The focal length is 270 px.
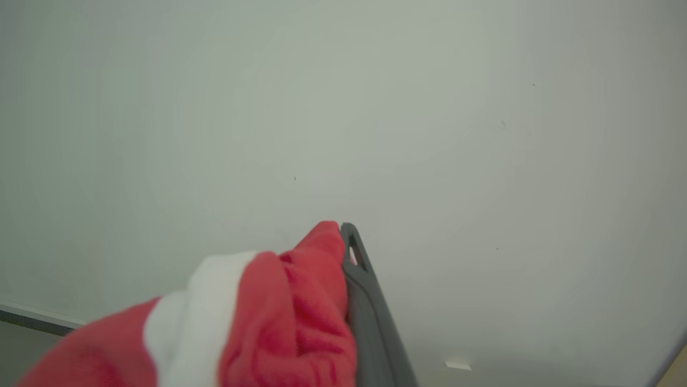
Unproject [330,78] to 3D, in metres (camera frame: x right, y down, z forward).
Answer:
(-0.022, -0.237, 0.537)

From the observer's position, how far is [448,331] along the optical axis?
734 mm

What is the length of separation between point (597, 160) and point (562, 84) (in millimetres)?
220

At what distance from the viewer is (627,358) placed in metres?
0.832

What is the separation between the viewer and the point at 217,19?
1.615 ft

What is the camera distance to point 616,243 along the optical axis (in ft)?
2.262

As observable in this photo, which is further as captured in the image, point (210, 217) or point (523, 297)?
point (523, 297)

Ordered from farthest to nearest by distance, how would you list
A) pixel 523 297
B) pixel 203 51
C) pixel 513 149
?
pixel 523 297 → pixel 513 149 → pixel 203 51

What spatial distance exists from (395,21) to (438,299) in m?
0.673

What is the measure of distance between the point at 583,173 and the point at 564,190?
0.200 feet

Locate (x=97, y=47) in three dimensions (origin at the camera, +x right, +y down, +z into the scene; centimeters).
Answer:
(-47.8, -28.9, 48.9)

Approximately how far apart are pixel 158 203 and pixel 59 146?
9.15 inches

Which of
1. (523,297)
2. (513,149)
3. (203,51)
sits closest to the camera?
(203,51)

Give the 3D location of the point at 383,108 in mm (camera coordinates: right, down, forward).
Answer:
(90, -182, 561)

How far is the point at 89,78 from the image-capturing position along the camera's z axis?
0.503 m

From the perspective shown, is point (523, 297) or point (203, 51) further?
point (523, 297)

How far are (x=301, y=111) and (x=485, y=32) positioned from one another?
16.29 inches

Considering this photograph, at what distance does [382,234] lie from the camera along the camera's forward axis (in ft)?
2.109

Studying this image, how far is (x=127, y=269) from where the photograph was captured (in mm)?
617

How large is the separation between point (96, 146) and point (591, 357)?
1.507 metres

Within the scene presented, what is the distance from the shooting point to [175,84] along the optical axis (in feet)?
1.707

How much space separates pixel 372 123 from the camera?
569 millimetres

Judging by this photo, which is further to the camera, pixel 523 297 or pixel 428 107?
pixel 523 297
